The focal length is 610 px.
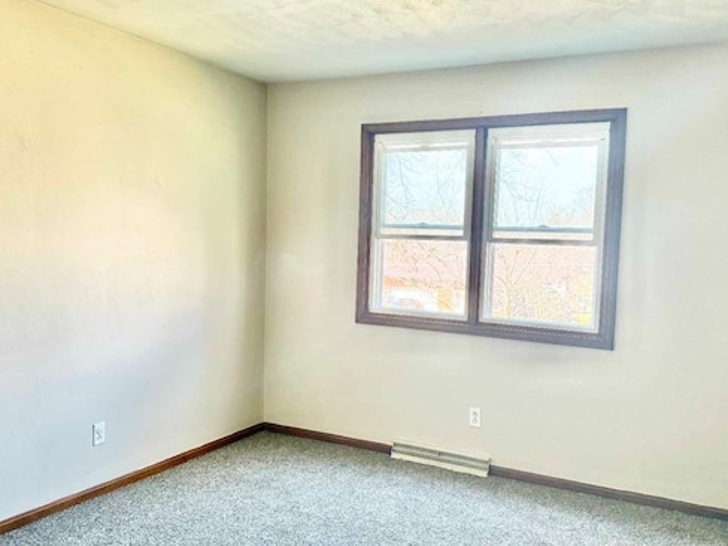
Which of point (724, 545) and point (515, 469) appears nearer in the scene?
point (724, 545)

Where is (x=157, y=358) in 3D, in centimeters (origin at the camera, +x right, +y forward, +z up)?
(-124, 367, -52)

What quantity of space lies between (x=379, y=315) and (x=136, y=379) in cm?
159

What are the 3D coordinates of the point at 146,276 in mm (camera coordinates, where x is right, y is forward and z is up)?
(-1269, 3566, -23)

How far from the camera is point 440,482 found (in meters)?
3.63

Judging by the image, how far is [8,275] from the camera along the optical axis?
2832 millimetres

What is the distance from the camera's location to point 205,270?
3999 millimetres

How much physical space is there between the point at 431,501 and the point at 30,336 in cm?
224

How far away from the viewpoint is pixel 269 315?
4.54 meters

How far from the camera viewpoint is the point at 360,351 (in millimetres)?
4228

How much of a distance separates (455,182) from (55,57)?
7.65 ft

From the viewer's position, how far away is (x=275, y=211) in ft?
14.7

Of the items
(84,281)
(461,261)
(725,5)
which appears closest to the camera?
(725,5)

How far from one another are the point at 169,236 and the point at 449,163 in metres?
1.81

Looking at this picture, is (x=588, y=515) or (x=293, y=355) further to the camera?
(x=293, y=355)

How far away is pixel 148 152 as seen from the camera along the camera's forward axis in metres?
3.52

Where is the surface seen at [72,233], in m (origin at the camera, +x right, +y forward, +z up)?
(-1.49, 3.12, 0.20)

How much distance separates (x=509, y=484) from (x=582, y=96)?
7.54 feet

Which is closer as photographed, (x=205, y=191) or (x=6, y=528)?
(x=6, y=528)

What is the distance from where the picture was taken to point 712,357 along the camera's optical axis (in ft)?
10.5

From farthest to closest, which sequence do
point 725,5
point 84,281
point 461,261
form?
point 461,261
point 84,281
point 725,5

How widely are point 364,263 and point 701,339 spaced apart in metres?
2.06

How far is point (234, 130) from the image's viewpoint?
13.7 feet
